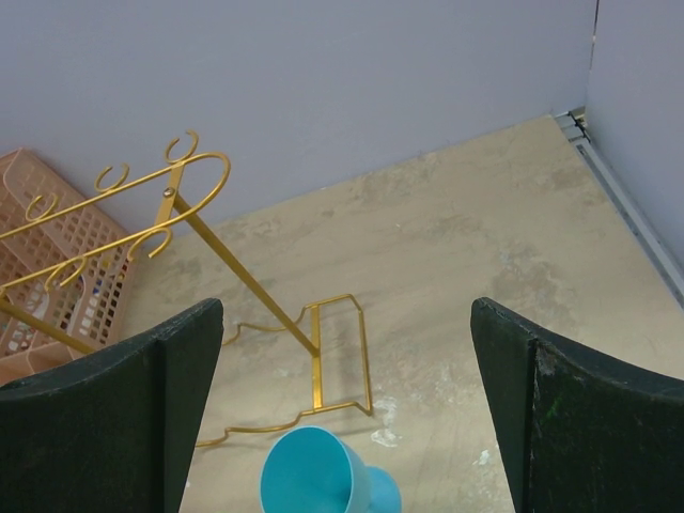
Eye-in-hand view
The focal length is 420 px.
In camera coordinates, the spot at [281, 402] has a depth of twenty-two inches.
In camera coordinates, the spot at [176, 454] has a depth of four inches.
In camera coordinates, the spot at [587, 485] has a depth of three inches.
